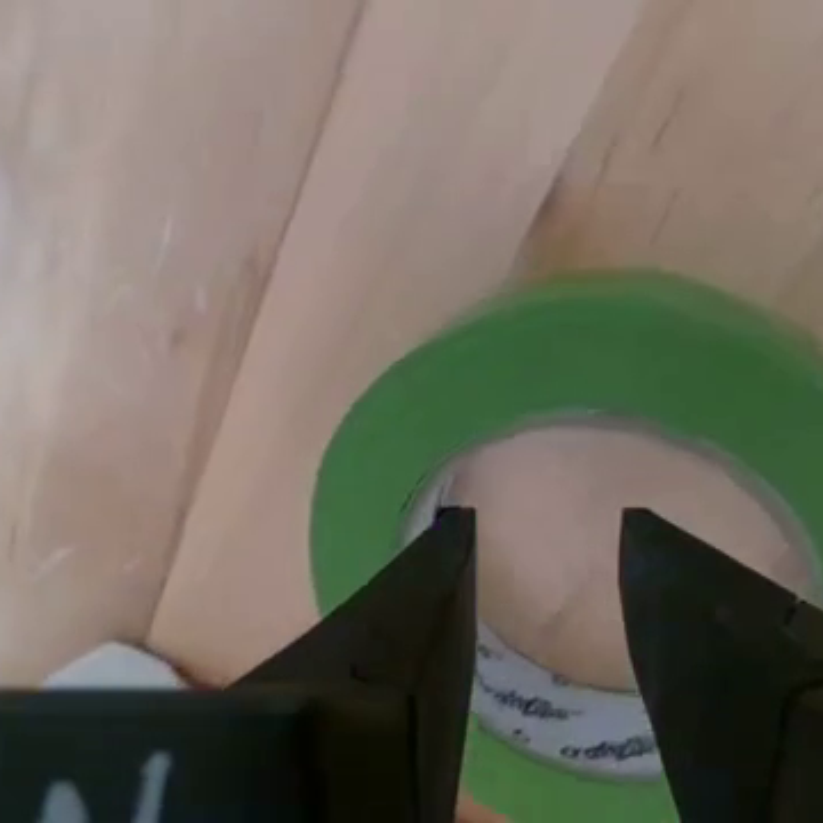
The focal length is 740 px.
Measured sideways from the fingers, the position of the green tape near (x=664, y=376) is 1.8 cm to the right.
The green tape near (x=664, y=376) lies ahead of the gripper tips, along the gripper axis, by 1.6 cm.
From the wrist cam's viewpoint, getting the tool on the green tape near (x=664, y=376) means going up.
